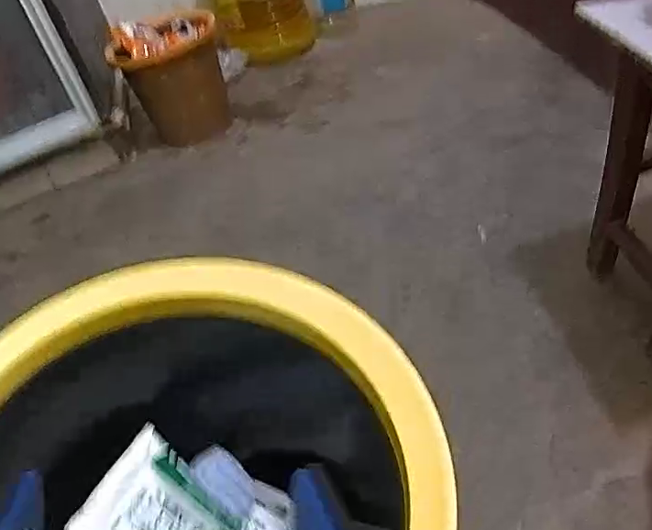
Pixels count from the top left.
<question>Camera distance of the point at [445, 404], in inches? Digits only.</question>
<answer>29.4</answer>
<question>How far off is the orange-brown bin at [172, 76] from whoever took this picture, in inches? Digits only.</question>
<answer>46.4</answer>
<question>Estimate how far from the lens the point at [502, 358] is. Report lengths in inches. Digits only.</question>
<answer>31.0</answer>
